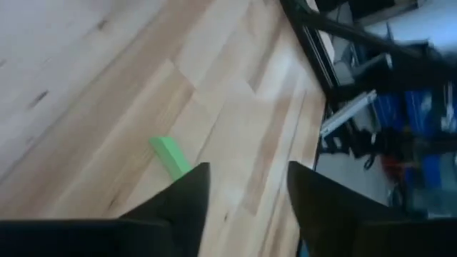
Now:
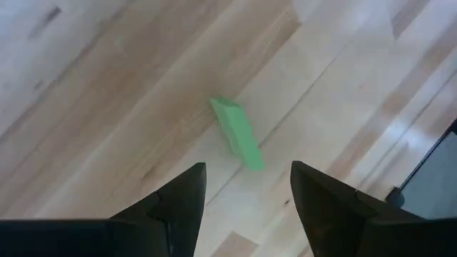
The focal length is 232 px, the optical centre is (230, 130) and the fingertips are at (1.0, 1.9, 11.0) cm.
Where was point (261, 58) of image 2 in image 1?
[176, 111]
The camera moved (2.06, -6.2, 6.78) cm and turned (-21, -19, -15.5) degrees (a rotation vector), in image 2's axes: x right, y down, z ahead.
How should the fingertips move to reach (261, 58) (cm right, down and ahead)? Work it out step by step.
In image 1: (176, 111)
Lens distortion: small
Corrected for the turn = (176, 111) rotated by (21, 19, 15.5) degrees = (272, 15)
Shift in y = 15 - 58 = -43 px
Pixels from centre = 15 - 130 = -115 px
Depth = (focal length * move down - pixels from centre * move ahead) / shift = (232 * (-6.2) - (-115) * 6.78) / (-43) = (-1438.4 - (-779.7)) / (-43) = -658.7 / (-43) = 15.3 cm
Right of the camera = (x - centre x) * depth / focal length = (261 - 230) * 15.3 / 232 = 2.0 cm
Down from the camera = (y - centre y) * depth / focal length = (58 - 130) * 15.3 / 232 = -4.7 cm
Offset = (right, down, depth) - fingertips = (2.0, -4.7, 15.3) - (1.0, 1.9, 11.0) = (1.0, -6.6, 4.3) cm
Between the fingers? no
